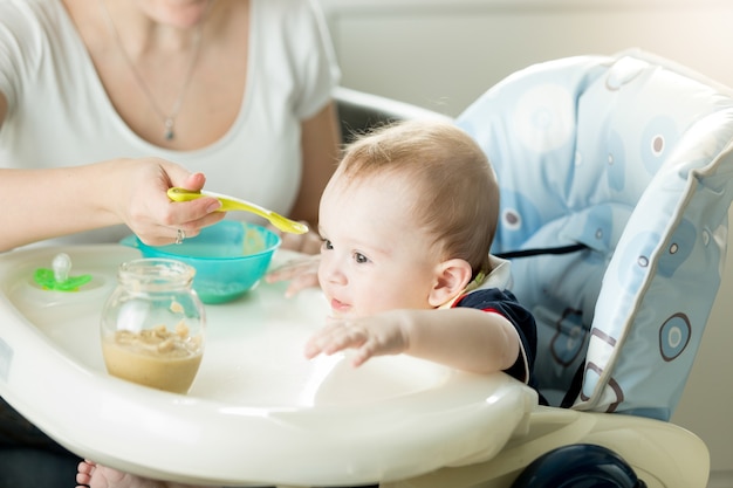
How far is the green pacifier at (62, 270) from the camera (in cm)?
126.4
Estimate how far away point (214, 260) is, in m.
1.300
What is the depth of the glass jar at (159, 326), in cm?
109.5
